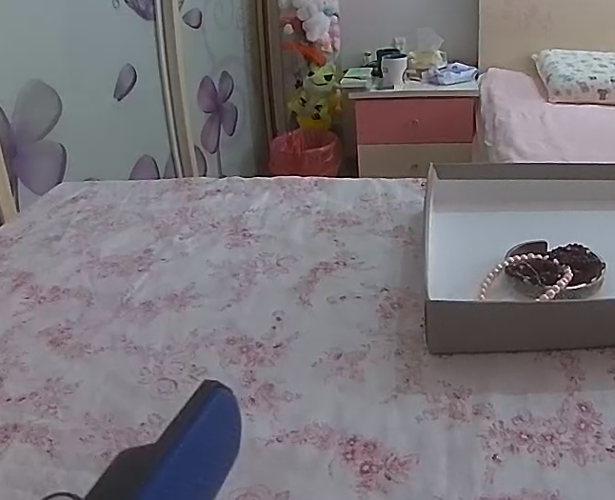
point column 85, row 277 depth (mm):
434
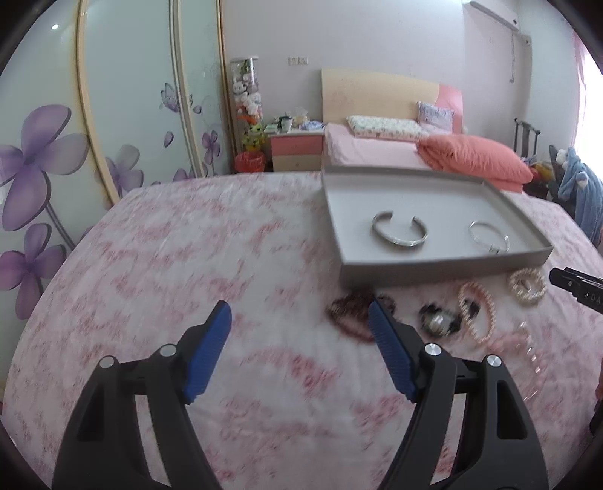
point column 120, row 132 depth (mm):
665
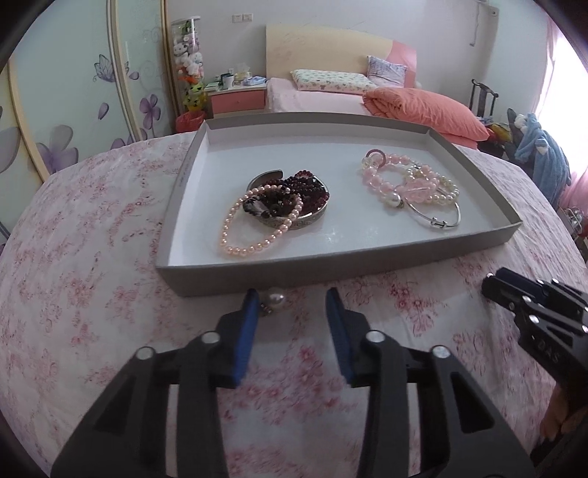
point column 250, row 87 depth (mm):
1439
